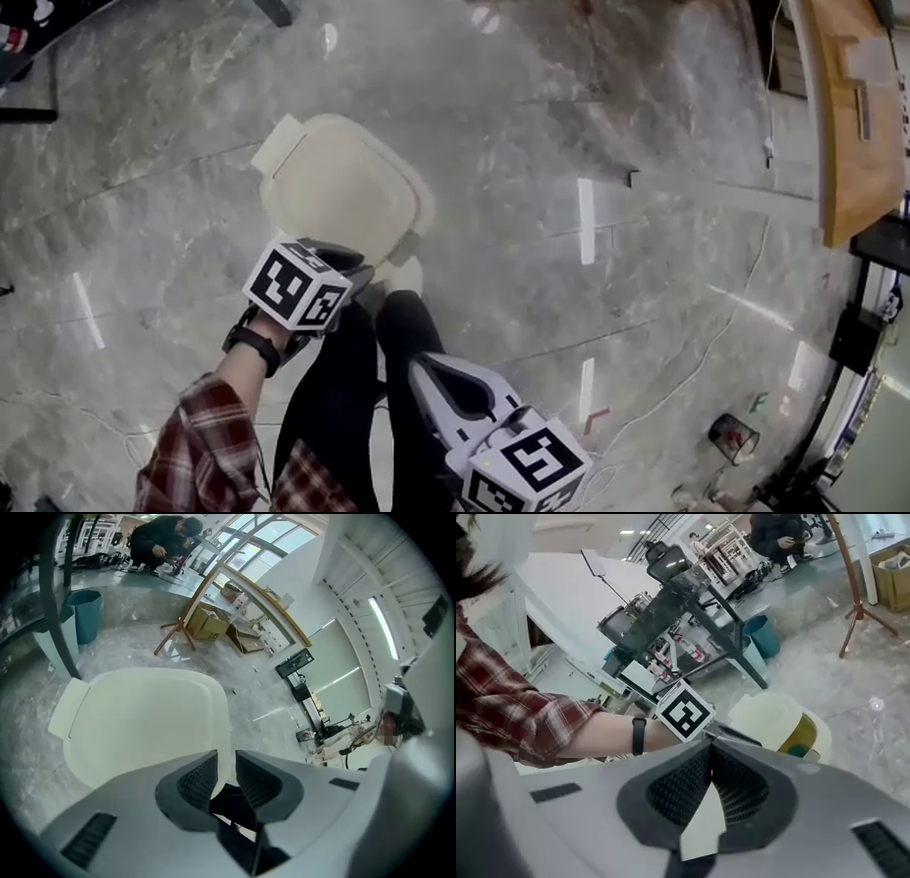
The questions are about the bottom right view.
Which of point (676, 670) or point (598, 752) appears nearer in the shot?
point (598, 752)

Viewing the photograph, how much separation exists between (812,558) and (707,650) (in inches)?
55.60

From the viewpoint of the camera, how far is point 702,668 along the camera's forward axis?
104.6 cm

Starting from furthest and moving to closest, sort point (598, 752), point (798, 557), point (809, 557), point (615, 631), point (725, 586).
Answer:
point (725, 586), point (615, 631), point (798, 557), point (809, 557), point (598, 752)

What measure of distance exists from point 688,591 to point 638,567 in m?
4.786

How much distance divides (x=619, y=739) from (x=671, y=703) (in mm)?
116

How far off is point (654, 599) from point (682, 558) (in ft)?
4.712

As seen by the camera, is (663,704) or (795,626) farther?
(795,626)

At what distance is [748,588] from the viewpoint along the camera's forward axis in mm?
1308

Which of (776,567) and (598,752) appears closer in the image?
(598,752)

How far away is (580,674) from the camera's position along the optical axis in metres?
4.704

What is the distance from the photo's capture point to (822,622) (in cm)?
72.6

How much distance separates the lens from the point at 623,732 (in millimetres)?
254

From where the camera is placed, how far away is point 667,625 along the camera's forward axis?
0.713m

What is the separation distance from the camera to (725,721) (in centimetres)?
111.2

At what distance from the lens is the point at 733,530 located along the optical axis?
128.32 inches

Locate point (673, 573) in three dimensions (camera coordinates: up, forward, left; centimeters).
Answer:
(148.9, 148.1, 17.9)

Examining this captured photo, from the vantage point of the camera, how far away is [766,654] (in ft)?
3.321

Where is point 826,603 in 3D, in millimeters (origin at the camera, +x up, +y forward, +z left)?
(653, 638, -1035)

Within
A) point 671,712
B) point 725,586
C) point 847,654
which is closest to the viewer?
point 671,712

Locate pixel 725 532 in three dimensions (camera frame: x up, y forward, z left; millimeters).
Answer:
(6074, 3422, -1320)

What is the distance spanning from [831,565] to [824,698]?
103.7 centimetres

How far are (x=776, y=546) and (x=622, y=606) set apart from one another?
7.134 feet
